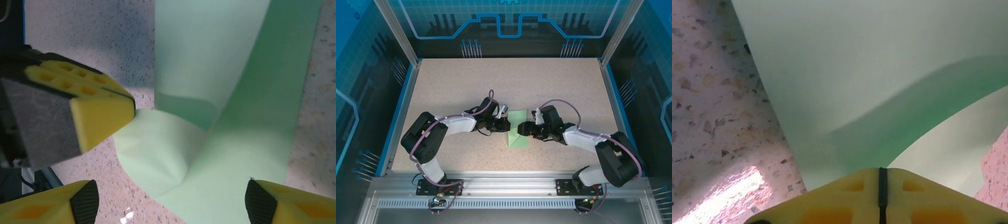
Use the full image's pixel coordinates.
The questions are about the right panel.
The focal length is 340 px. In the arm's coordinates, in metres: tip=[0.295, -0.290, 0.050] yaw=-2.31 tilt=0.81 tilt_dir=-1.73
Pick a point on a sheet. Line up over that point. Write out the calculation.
Sheet: pixel (870, 3)
Where the gripper would land: (832, 161)
Offset right in the image ≈ 0.007 m
Offset up in the image ≈ 0.051 m
Image right, in the arm's axes = (cos(yaw), sin(yaw)) = (cos(-2.31), sin(-2.31)) = (-0.674, -0.739)
Image up, in the arm's axes = (-sin(yaw), cos(yaw)) = (0.739, -0.674)
Move = offset right × image right + offset up × image up = 0.007 × (-0.674, -0.739) + 0.051 × (0.739, -0.674) = (0.033, -0.040) m
New position = tip + move = (0.295, -0.290) + (0.033, -0.040) = (0.328, -0.330) m
Distance to move = √(0.033² + (-0.040)²) = 0.052 m
Lined up before the move (within 0.02 m)? 0.052 ≥ 0.02, so no
